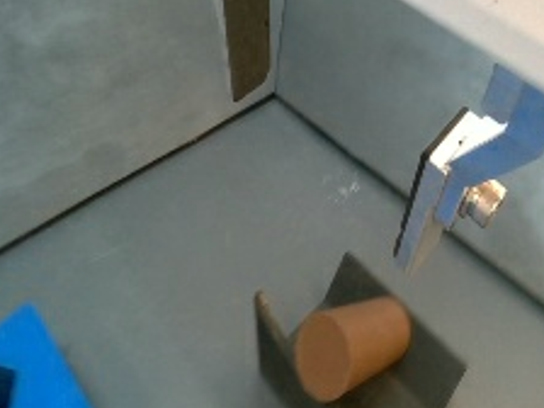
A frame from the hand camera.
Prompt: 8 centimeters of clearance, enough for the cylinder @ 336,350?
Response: Yes

